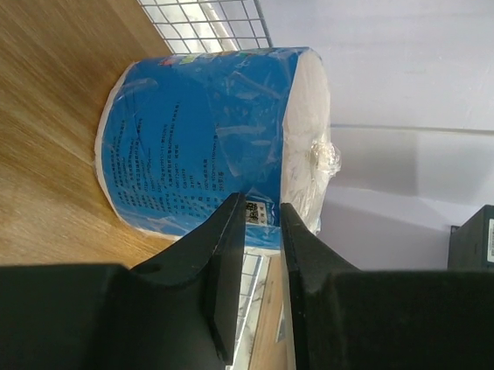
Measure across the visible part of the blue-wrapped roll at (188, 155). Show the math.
Real size ≈ 12.9 cm
Edges: (95, 162), (335, 145)
Apparent size = √((335 - 95)² + (162 - 145)²) = 241 px
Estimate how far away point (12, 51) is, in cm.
13.1
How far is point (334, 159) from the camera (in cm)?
20.5
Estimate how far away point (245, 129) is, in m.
0.144
